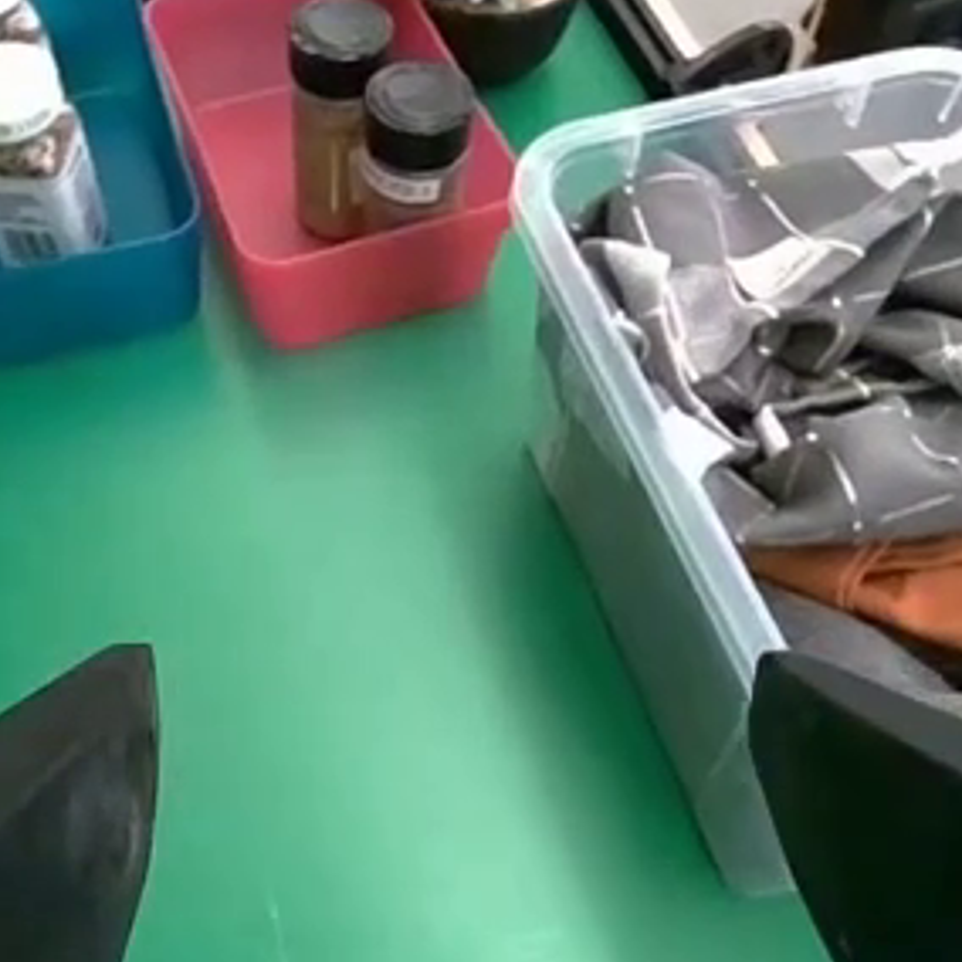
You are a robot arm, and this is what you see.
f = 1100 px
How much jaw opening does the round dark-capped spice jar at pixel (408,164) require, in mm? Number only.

41

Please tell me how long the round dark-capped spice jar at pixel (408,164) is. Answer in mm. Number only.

64

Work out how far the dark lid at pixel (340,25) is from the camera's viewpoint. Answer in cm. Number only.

45.6

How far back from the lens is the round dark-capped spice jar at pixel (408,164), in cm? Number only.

44.1

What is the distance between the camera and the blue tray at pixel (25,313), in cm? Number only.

47.3

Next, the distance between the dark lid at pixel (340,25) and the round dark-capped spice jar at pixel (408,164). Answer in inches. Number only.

2.8

